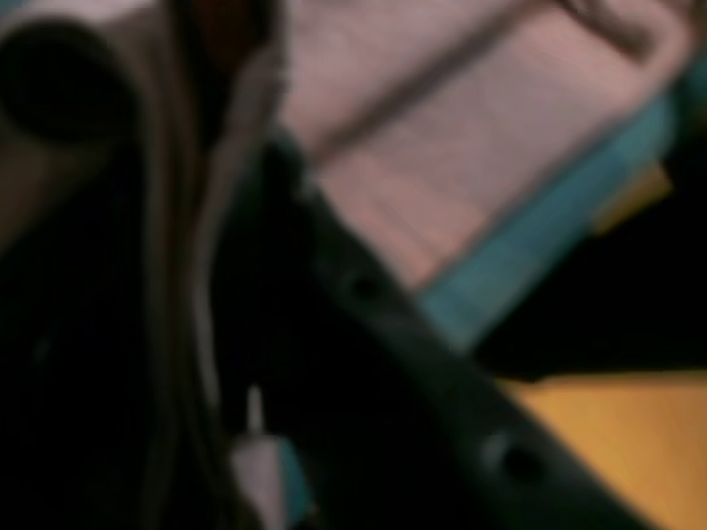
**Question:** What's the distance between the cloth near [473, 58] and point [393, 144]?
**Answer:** 63 millimetres.

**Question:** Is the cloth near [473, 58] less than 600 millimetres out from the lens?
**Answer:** Yes.

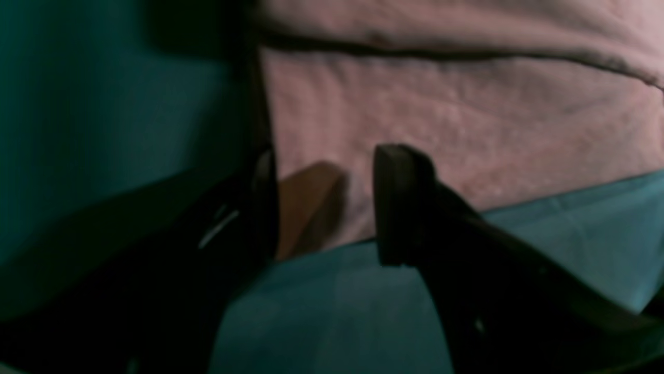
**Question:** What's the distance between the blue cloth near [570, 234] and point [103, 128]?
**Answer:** 283 millimetres.

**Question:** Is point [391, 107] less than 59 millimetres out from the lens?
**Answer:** No.

